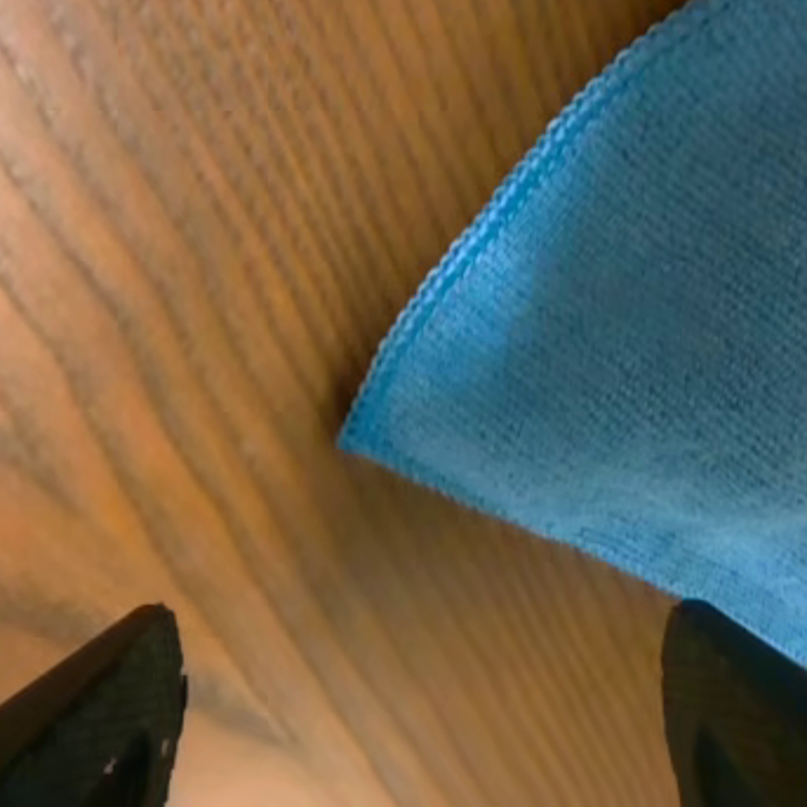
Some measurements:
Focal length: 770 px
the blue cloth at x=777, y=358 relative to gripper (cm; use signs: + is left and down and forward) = (-6.4, -1.9, +5.2)
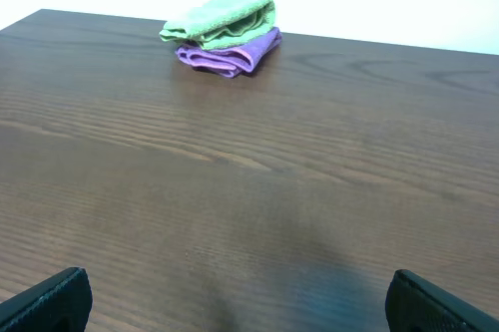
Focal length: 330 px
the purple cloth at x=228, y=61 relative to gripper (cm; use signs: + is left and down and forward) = (+1.1, -1.3, +38.9)
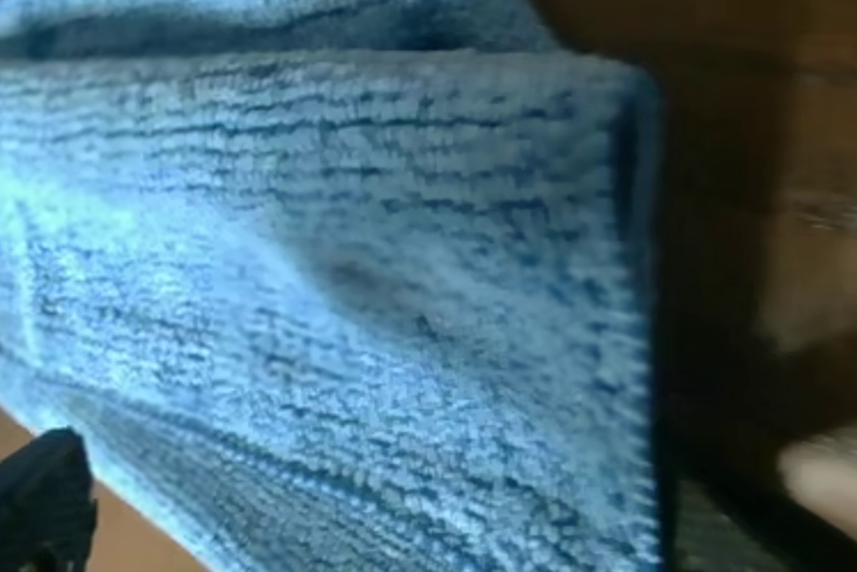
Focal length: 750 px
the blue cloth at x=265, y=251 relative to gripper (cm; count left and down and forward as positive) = (+1.4, -1.8, +3.0)
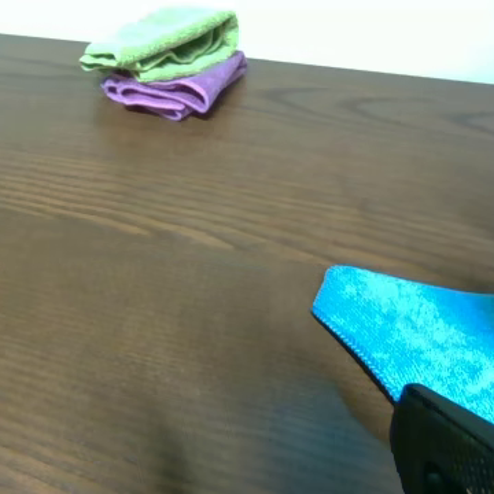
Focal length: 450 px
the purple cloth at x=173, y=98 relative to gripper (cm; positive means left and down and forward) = (+1.1, -1.2, +38.8)
